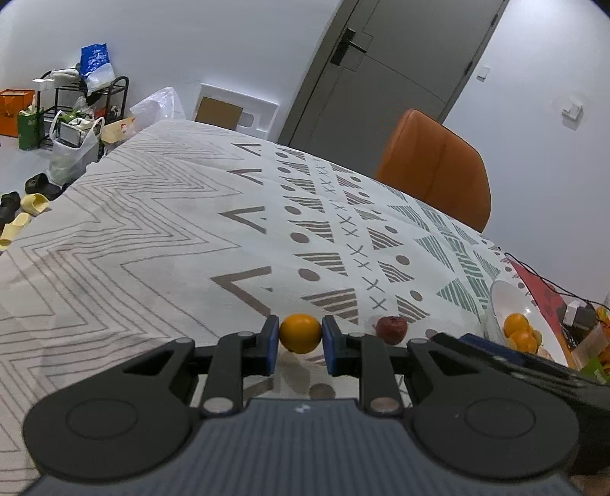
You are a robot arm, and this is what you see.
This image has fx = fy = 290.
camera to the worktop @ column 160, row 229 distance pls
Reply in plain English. Approximately 19.7 cm.
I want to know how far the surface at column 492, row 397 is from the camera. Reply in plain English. The depth is 5.3 cm.
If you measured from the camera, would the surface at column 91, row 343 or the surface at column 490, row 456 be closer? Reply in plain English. Looks like the surface at column 490, row 456.
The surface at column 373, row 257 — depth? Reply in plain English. It's 28.5 cm away.
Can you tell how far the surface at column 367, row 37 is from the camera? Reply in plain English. 117.6 cm, roughly.
